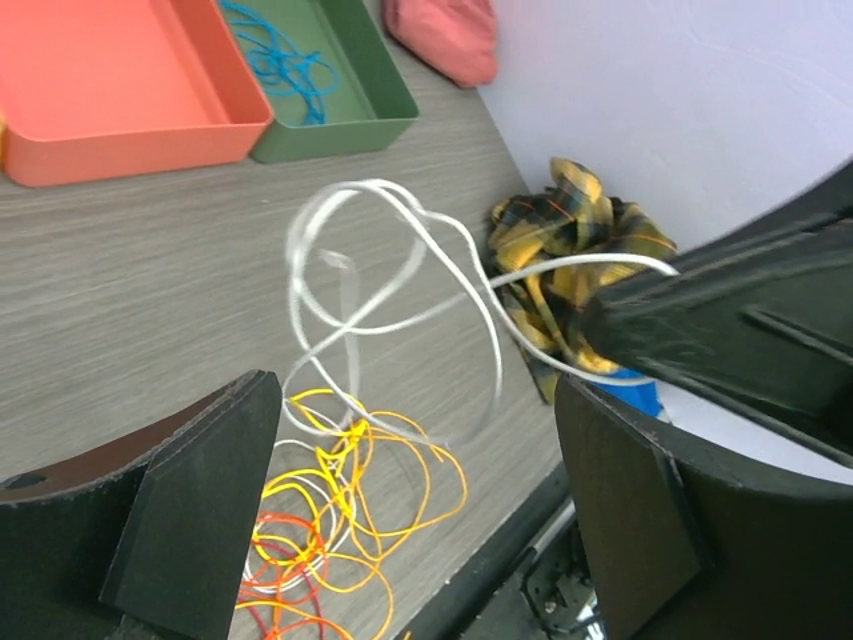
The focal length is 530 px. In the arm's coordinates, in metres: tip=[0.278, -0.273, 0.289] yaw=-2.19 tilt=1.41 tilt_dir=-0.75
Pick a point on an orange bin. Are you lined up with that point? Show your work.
Orange bin: pixel (120, 87)
Going straight down, the gripper lands at: (168, 506)
Gap right in the image ≈ -0.105 m
Gap up in the image ≈ 0.306 m
Image right, in the arm's axes = (cos(yaw), sin(yaw)) = (cos(-2.19), sin(-2.19)) = (-0.580, -0.814)
Image up, in the arm's axes = (-sin(yaw), cos(yaw)) = (0.814, -0.580)
Move = gap right × image right + gap up × image up = -0.105 × (-0.580, -0.814) + 0.306 × (0.814, -0.580) = (0.310, -0.092) m
Target = tip + move = (0.278, -0.273) + (0.310, -0.092) = (0.588, -0.365) m
Length of the move = √(0.310² + (-0.092)²) = 0.323 m
Lined up (within 0.02 m)? 0.323 ≥ 0.02, so no
